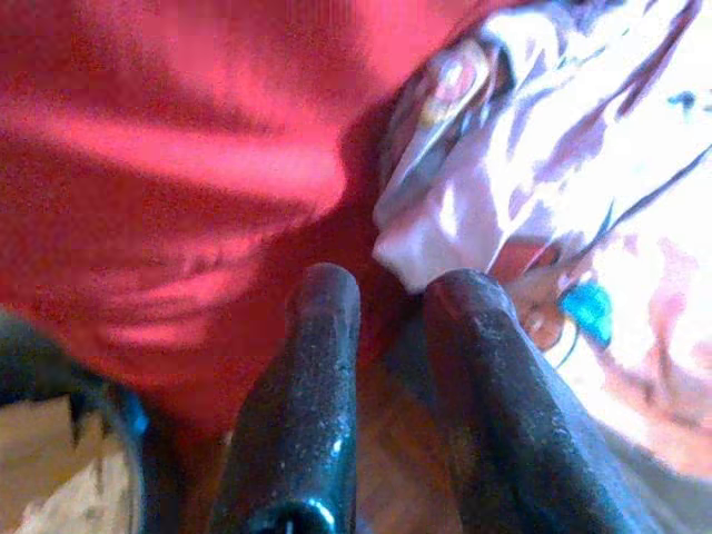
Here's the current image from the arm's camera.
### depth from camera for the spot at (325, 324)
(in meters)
approx. 0.076 meters

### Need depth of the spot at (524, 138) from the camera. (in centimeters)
approx. 31.1 centimeters

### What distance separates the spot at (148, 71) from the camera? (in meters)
approx. 0.116 meters

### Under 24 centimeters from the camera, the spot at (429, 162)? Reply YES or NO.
NO

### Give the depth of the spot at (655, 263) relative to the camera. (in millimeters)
approx. 318 millimeters

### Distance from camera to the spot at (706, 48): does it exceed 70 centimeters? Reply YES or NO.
NO

